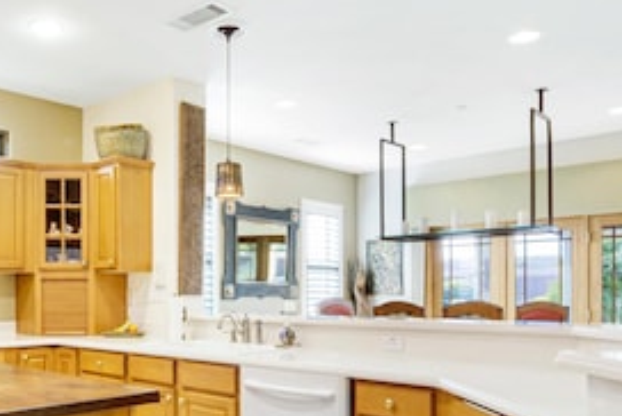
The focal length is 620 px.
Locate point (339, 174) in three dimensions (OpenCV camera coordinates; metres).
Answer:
(0.28, -0.37, 8.22)

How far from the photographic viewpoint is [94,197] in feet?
14.2

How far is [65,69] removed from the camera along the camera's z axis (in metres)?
4.20

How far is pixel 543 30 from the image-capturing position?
4.11 meters

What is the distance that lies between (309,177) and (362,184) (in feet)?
3.23

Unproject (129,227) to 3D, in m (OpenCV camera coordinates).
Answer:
(-1.29, 0.14, 4.25)

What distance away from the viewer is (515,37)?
13.7 ft

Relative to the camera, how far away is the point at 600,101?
5.66 m

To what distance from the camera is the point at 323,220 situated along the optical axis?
7.81 meters

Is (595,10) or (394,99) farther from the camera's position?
(394,99)

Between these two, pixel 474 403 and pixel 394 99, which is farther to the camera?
pixel 394 99

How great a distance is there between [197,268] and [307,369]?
6.28 feet

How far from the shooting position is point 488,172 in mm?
7517

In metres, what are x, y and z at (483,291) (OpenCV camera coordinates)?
(1.83, 0.98, 7.33)

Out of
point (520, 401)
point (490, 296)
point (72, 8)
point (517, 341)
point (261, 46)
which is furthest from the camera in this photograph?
point (490, 296)

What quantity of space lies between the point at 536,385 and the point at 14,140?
3921 millimetres

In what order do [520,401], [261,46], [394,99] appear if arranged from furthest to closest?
[394,99]
[261,46]
[520,401]

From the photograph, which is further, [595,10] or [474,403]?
[595,10]

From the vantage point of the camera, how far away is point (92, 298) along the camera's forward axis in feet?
13.9

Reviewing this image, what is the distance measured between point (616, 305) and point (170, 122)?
4687 mm

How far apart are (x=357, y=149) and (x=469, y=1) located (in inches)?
136

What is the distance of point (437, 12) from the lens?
377 centimetres

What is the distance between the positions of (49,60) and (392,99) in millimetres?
2662
